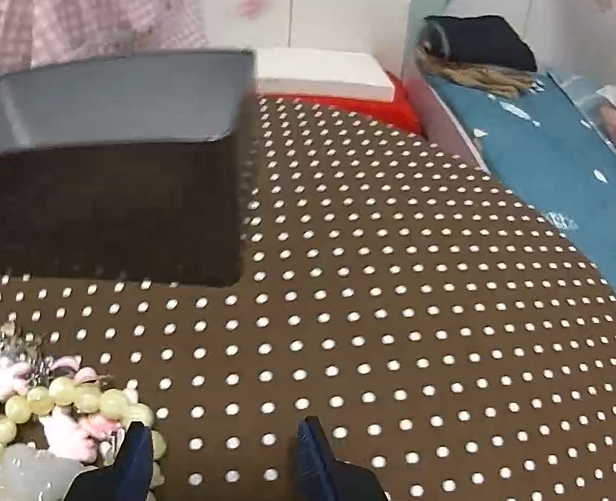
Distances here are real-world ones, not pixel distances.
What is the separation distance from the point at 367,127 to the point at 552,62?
5.115 ft

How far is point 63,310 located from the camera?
0.16 metres

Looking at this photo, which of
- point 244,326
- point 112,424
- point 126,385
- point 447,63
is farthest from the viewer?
point 447,63

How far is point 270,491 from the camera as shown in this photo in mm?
120

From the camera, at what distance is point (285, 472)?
4.93 inches

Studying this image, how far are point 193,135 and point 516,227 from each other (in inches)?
7.21

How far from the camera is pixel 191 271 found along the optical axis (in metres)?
0.17

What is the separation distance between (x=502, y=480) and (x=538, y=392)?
0.143 feet

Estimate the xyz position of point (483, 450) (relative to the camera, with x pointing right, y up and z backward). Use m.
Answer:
(0.066, -0.067, -0.137)

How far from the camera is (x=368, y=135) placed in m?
0.28

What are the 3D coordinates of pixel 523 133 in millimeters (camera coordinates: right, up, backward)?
(556, 313, -1007)

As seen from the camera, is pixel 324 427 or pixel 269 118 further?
pixel 269 118

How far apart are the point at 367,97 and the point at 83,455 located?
1.19m

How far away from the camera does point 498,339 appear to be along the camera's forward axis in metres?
0.17

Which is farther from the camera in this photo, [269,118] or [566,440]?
[269,118]

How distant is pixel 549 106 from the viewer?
1194mm

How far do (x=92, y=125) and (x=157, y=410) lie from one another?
161 mm

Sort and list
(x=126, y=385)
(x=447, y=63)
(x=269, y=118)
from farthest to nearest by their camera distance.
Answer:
(x=447, y=63)
(x=269, y=118)
(x=126, y=385)

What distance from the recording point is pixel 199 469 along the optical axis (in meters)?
0.12

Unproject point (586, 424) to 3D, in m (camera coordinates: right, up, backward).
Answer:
(0.121, -0.063, -0.147)

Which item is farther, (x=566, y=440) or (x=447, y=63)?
(x=447, y=63)

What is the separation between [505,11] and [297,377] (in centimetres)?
157.9

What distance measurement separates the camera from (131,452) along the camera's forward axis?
0.299ft
